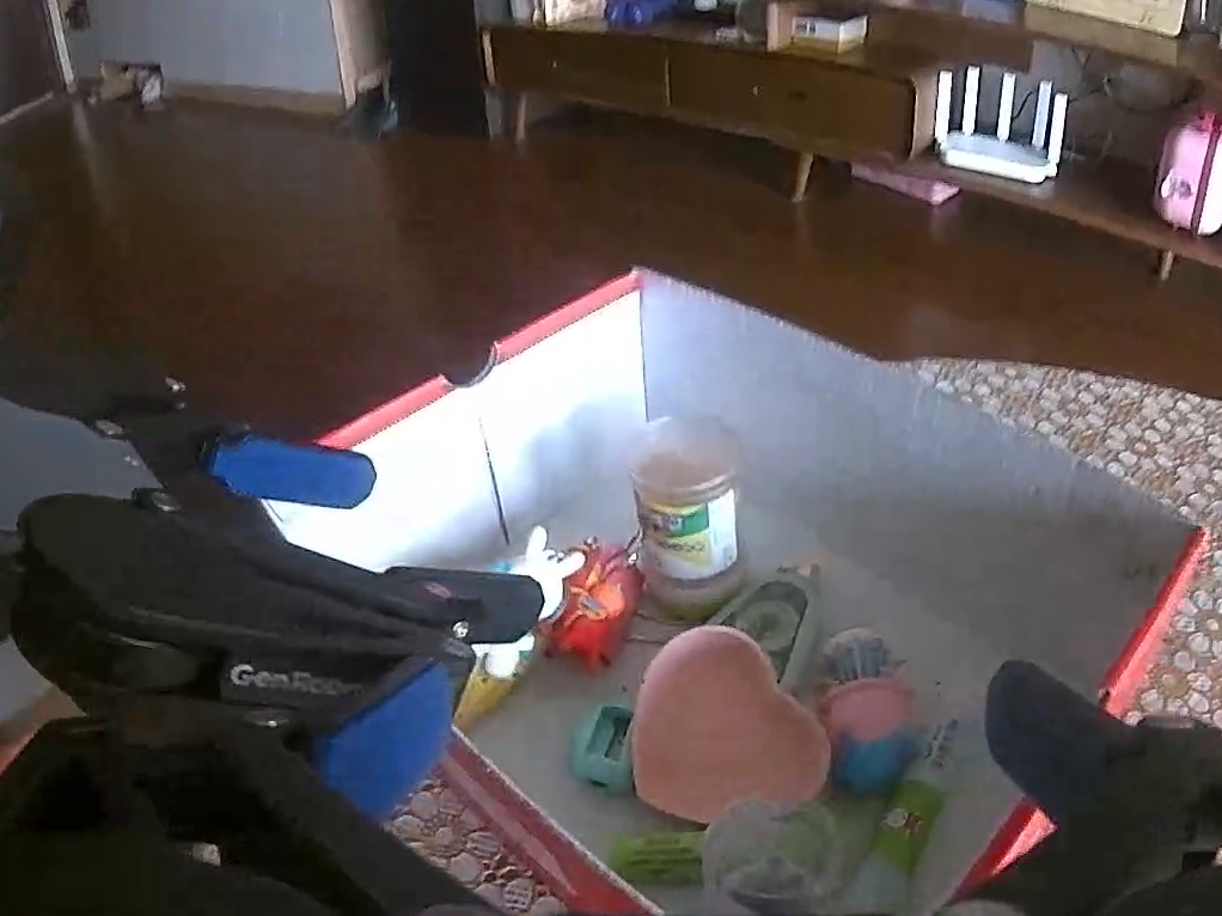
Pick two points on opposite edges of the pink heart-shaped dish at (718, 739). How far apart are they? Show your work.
Actual size ≈ 6.3 cm
Edge pixels: (633, 739), (803, 705)
Size in pixels = √((803 − 633)² + (739 − 705)²) = 173 px
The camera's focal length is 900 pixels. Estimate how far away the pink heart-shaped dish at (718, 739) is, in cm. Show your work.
Distance = focal length × actual size / size in pixels = 900 × 6.3 / 173 = 32.8 cm
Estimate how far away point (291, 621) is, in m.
0.147
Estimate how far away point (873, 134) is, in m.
1.684
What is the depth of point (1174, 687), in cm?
35.3
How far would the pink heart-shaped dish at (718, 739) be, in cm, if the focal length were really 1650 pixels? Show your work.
Distance = focal length × actual size / size in pixels = 1650 × 6.3 / 173 = 60.1 cm
